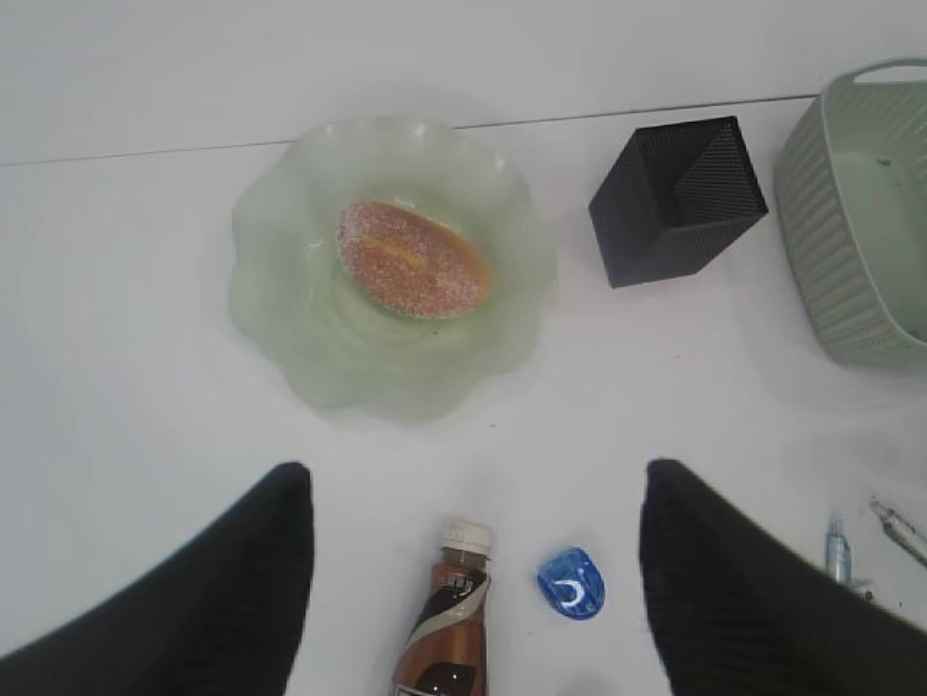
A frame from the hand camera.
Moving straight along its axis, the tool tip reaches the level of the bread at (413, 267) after 35 cm.
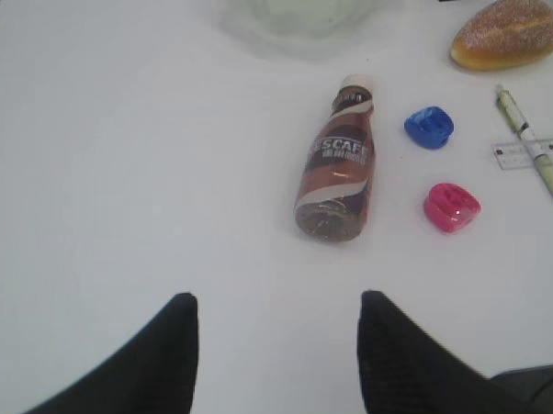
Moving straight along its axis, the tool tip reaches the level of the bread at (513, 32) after 37 cm.
